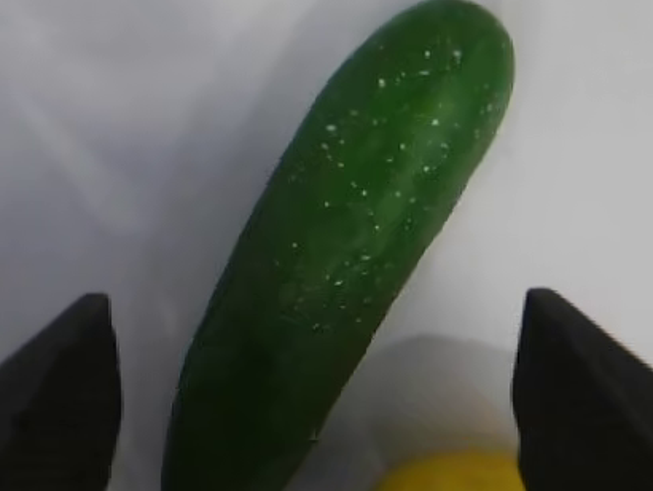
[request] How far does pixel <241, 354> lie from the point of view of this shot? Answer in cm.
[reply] 22.1 cm.
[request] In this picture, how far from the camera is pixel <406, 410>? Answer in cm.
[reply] 25.8 cm.
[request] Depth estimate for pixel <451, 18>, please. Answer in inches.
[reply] 8.1 in.
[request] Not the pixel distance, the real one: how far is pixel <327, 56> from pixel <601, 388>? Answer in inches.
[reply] 6.9 in.
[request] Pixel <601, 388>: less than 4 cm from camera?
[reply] No.
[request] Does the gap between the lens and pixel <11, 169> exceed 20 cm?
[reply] Yes.
